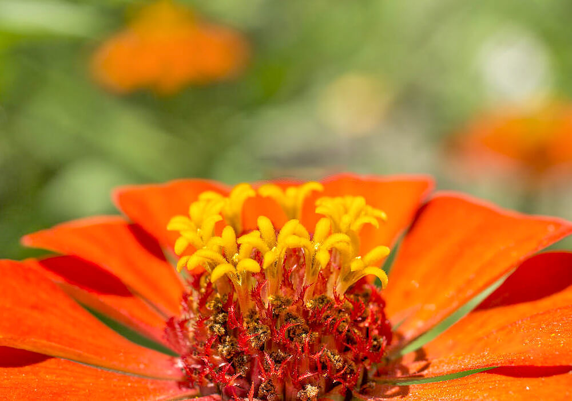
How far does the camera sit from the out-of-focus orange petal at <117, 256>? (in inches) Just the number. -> 3.4
